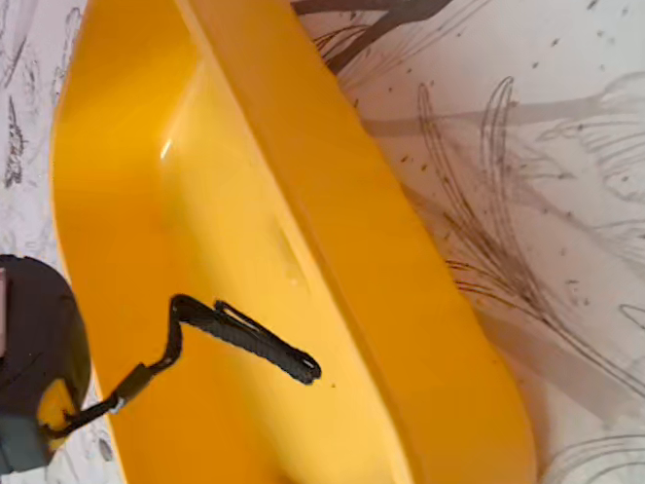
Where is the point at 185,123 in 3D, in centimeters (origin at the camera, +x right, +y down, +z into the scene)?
(-7.1, -5.6, 32.3)

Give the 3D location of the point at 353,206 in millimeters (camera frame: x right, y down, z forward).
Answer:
(7, -10, 198)

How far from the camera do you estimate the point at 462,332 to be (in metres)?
0.197

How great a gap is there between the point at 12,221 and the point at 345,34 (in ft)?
1.560

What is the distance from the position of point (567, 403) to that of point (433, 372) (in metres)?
0.045

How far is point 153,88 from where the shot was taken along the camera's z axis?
0.301 meters

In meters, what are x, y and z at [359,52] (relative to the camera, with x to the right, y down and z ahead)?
(0.011, -0.064, 0.241)

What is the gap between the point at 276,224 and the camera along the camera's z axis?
28.2 cm

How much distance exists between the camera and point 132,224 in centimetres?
31.8

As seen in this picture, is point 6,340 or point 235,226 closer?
point 6,340

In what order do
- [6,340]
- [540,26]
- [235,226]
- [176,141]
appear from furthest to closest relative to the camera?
[176,141], [235,226], [540,26], [6,340]

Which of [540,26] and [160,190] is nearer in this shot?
[540,26]

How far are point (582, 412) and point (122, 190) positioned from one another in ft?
0.718

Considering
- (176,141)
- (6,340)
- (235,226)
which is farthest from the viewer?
(176,141)

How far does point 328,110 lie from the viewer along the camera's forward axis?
225mm

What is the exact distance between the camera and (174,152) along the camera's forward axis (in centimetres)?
33.0

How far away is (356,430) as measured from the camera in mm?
256

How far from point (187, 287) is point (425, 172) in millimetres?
143

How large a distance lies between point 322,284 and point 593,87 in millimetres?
85

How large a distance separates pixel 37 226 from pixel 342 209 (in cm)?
43.2

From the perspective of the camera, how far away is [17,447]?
162mm

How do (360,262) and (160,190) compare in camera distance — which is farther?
(160,190)

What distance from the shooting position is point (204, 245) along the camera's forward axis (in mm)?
319
